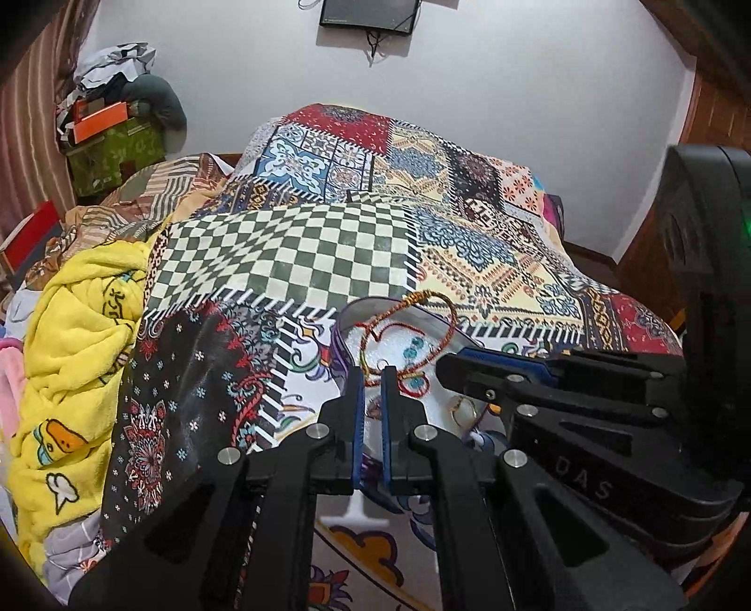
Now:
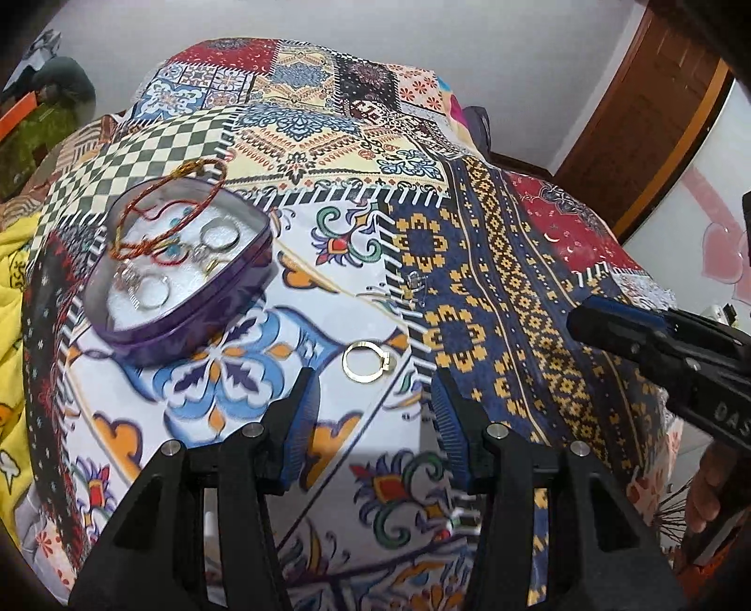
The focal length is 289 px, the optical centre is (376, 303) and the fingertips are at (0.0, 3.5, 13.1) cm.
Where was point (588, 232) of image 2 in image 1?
[668, 354]
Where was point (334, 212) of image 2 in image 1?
[514, 347]
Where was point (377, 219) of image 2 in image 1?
[544, 356]
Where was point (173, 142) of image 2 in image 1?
[356, 241]
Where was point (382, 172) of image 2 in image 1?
[544, 312]
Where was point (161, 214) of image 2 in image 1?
[383, 334]
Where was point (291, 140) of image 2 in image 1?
[473, 270]
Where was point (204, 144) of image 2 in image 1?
[392, 254]
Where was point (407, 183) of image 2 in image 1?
[560, 323]
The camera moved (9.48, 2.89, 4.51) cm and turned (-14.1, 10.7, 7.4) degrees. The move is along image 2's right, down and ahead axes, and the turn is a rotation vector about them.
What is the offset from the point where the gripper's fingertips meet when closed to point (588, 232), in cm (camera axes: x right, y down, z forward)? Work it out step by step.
Match in image 1: (668, 354)
Lens distortion: too large to triangulate
Depth by eye ≈ 21.5 cm
Right of the camera ≈ 20.2 cm
Down from the camera ≈ -6.7 cm
Offset = (right, down, depth) − fingertips = (20.2, -6.7, 21.5) − (0.0, 3.5, 13.1) = (20.2, -10.2, 8.4) cm
Is that point where the fingertips would close? no
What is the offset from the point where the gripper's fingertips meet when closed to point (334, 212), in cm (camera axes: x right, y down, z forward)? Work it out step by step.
Match in image 1: (514, 347)
Lens distortion: too large to triangulate
Depth by eye ≈ 17.8 cm
Right of the camera ≈ -2.7 cm
Down from the camera ≈ -5.8 cm
Offset = (right, down, depth) − fingertips = (-2.7, -5.8, 17.8) − (0.0, 3.5, 13.1) = (-2.7, -9.3, 4.7) cm
Is that point where the fingertips would close? no
